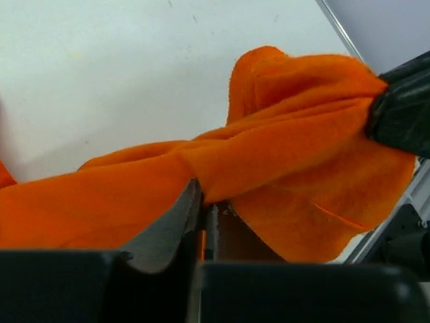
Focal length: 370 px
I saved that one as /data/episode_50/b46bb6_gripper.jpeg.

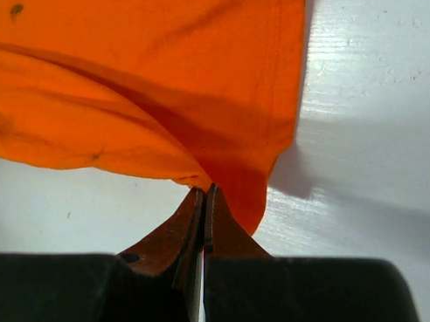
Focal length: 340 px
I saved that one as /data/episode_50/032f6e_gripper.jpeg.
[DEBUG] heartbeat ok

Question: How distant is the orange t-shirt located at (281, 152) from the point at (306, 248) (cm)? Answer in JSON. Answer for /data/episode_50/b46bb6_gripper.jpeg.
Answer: {"estimate_cm": 4.5}

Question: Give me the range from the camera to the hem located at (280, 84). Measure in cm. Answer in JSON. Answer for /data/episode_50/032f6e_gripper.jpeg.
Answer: {"estimate_cm": 18.7}

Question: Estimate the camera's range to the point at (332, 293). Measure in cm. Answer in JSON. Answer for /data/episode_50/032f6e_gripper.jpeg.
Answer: {"estimate_cm": 3.2}

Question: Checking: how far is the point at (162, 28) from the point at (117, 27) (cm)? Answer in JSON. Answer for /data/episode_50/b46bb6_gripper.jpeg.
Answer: {"estimate_cm": 5.7}

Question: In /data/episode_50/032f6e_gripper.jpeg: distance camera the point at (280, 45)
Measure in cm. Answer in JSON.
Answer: {"estimate_cm": 18.3}

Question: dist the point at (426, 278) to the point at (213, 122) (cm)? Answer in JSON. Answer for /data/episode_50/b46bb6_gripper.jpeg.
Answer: {"estimate_cm": 32.4}

